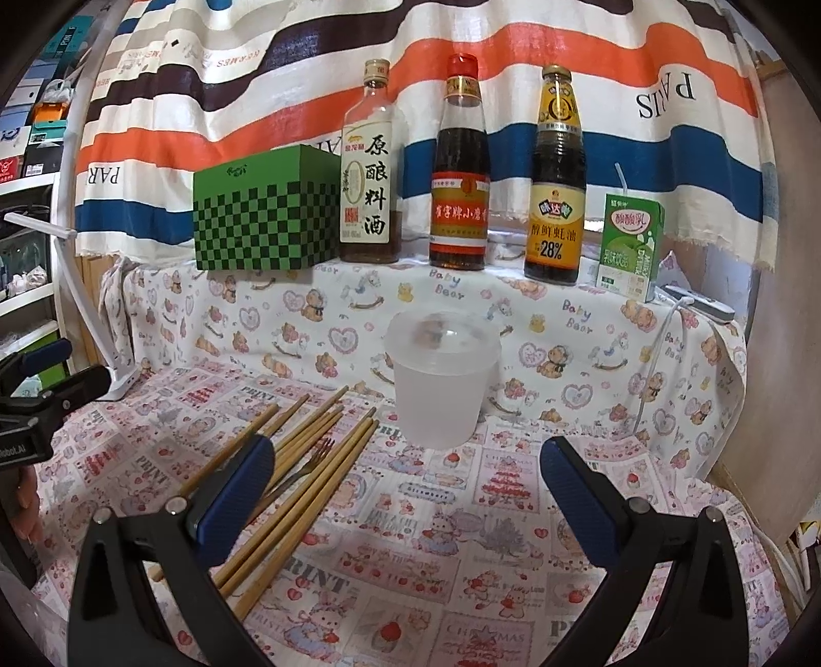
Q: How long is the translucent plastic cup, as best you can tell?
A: roughly 5.1 inches
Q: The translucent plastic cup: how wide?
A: roughly 3.0 inches
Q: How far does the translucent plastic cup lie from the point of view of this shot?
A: roughly 8.8 inches
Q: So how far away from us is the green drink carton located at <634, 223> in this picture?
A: roughly 9.5 inches
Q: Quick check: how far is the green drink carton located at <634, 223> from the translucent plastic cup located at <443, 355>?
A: roughly 9.7 inches
